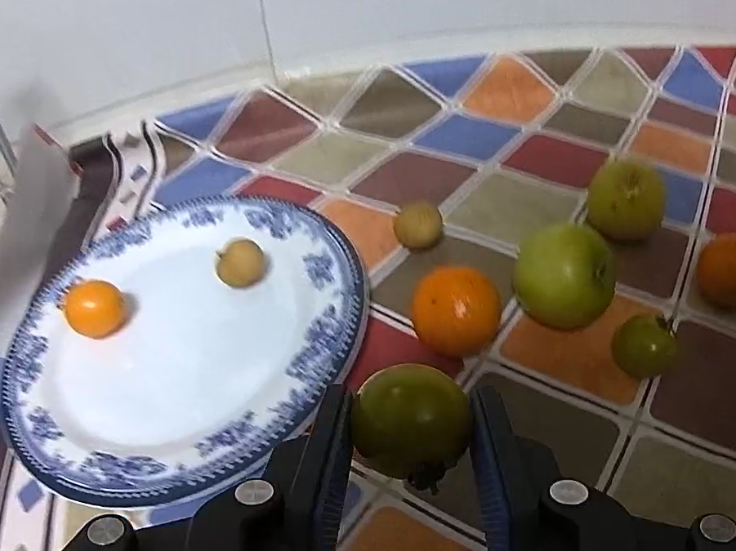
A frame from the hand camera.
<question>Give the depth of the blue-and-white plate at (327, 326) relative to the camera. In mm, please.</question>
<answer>235</answer>
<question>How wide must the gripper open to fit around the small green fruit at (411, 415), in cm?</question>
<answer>2.8</answer>
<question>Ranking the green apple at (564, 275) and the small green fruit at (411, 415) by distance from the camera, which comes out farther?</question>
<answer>green apple</answer>
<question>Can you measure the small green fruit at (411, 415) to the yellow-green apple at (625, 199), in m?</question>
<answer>0.204</answer>
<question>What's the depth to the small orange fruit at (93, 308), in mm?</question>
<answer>233</answer>
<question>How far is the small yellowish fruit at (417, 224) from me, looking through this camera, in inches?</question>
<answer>10.9</answer>
